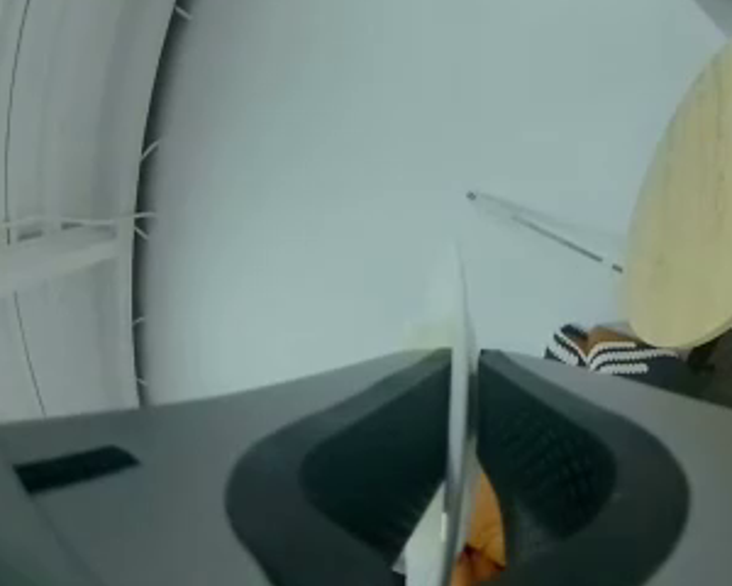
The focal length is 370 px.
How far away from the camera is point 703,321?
0.33 meters

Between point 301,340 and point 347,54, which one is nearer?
point 347,54

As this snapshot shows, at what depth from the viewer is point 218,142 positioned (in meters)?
1.46

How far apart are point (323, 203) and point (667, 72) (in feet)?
4.12

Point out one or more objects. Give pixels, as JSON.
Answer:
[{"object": "plate", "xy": [459, 289]}]

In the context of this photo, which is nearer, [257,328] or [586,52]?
[586,52]

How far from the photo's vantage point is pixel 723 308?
29.3 centimetres

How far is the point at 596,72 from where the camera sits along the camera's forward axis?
79.5cm

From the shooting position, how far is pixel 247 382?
1.96 m

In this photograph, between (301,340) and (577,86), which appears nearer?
(577,86)

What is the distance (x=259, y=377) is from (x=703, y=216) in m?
1.88

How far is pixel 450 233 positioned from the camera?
120.5 centimetres

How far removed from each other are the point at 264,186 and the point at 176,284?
807 millimetres

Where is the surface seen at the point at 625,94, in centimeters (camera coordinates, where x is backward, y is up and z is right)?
(-78.5, 55.7, 74.7)

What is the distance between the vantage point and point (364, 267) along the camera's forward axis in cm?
139.4

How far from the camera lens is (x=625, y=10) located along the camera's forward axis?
0.67 metres

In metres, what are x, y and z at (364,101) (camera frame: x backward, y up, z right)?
(-1.137, 0.624, -0.031)

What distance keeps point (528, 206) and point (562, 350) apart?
0.50 meters
